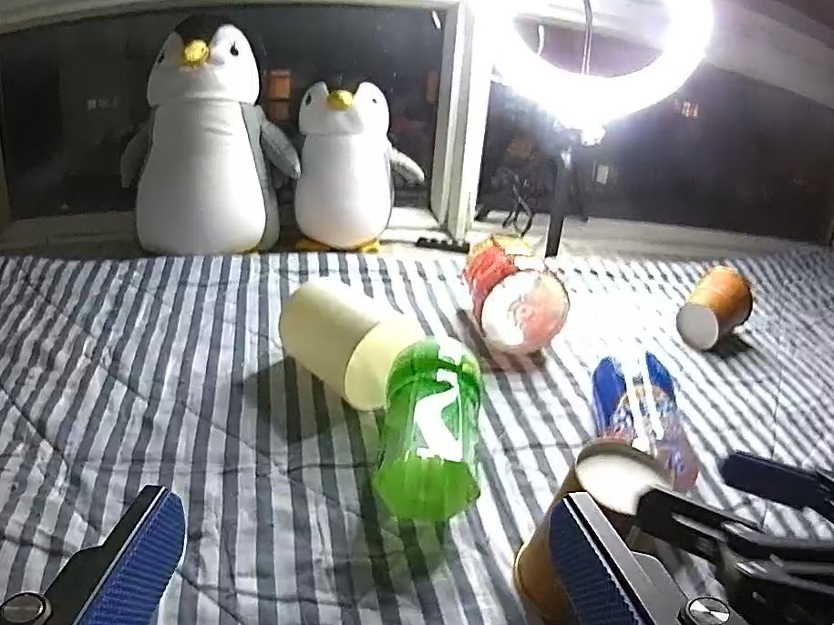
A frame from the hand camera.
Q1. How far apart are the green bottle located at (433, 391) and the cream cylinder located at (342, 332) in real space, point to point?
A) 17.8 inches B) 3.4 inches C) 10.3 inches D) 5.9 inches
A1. B) 3.4 inches

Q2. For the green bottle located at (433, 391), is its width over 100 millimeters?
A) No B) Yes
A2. A) No

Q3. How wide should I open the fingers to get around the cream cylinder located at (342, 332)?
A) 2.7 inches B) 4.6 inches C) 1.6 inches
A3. A) 2.7 inches

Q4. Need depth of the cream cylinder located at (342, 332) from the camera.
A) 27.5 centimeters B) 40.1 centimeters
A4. B) 40.1 centimeters

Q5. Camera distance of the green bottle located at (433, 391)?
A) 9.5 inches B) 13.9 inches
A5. B) 13.9 inches

